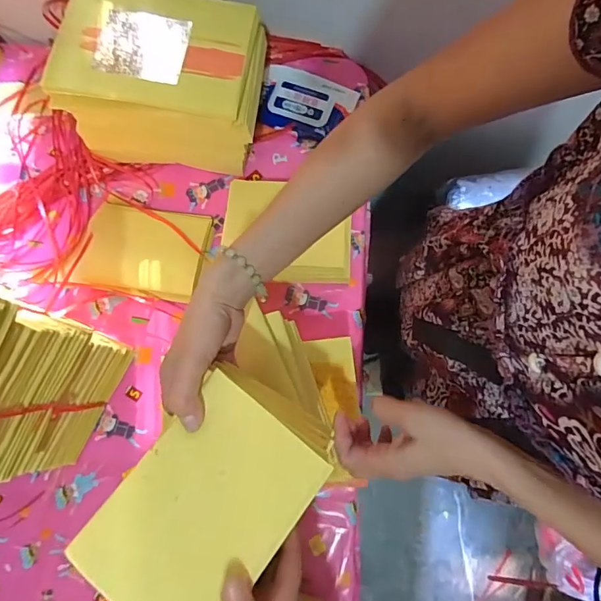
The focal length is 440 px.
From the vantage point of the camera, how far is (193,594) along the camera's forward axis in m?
0.319

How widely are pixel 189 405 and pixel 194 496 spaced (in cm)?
6.6

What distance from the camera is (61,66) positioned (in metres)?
0.511

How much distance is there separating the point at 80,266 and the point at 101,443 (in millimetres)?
239

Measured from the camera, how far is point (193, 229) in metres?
0.635

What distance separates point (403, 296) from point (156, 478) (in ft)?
1.403

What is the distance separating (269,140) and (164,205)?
19.0cm

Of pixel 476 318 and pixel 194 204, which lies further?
pixel 194 204

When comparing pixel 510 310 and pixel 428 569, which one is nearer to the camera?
pixel 510 310

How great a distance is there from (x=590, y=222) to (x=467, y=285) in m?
0.230

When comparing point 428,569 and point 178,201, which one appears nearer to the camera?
point 178,201

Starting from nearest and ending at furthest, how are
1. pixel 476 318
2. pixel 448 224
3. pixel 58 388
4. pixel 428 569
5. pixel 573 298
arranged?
pixel 573 298 → pixel 476 318 → pixel 58 388 → pixel 448 224 → pixel 428 569

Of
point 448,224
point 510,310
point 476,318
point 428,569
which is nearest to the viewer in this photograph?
point 510,310

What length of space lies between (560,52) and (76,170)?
0.647 m

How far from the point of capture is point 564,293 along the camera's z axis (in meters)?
0.250

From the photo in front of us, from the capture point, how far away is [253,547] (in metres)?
0.324

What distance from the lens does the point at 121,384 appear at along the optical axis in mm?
625

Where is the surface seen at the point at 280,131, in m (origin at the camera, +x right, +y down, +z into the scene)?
(-0.031, -0.263, 0.660)

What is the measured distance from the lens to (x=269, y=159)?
0.666 metres

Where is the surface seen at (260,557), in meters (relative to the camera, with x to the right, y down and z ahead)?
(-0.028, 0.178, 0.322)

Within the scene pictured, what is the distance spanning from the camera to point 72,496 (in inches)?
23.51

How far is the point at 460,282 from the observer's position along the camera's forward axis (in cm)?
46.1

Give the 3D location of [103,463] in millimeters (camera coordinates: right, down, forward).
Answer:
(-262, 214, 604)
